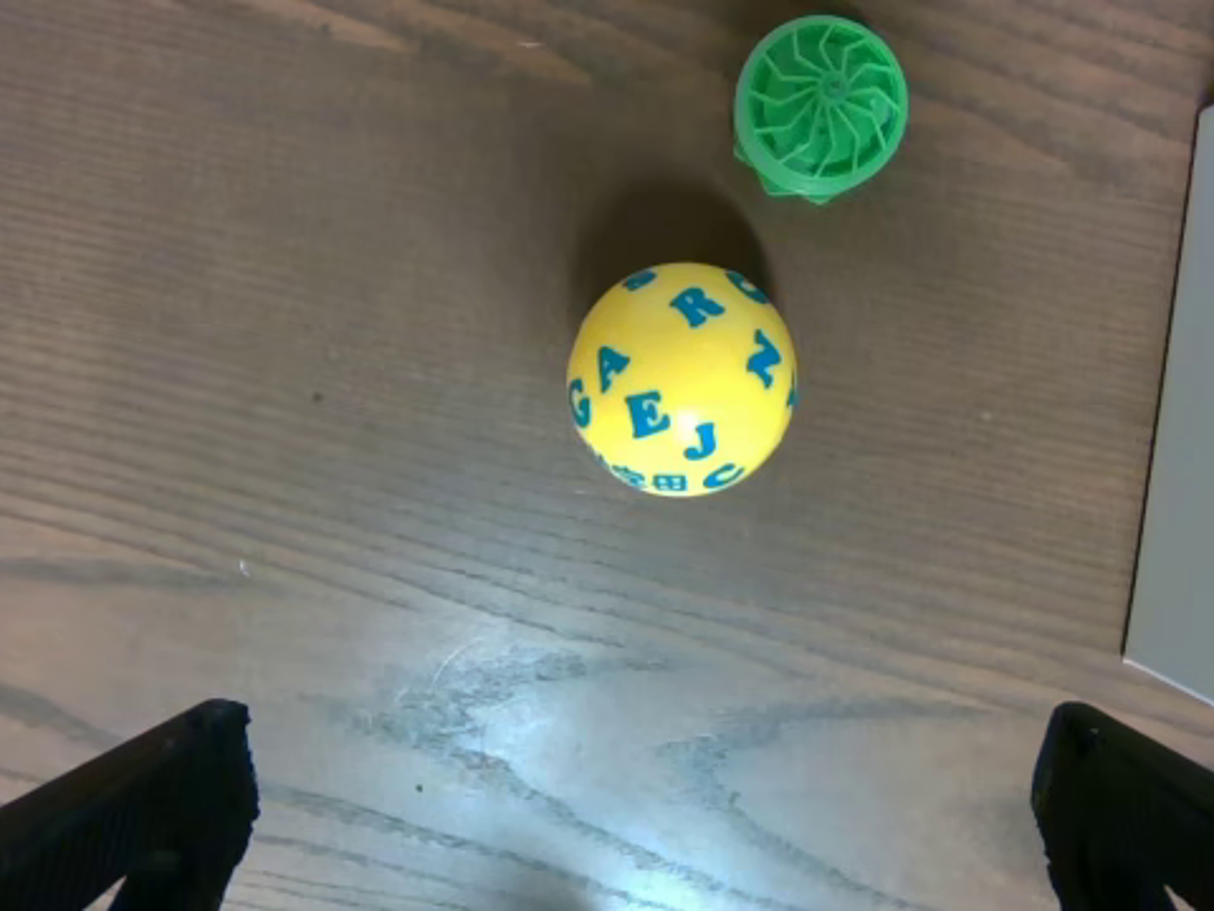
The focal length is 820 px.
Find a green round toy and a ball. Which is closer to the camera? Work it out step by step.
Green round toy: at (820, 99), depth ≈ 24.1 cm
Ball: at (681, 378), depth ≈ 20.8 cm
Comparison: 20.8 < 24.1
Closer to the camera: ball
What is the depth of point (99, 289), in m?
0.267
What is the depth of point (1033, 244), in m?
0.271
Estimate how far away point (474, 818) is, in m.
0.279
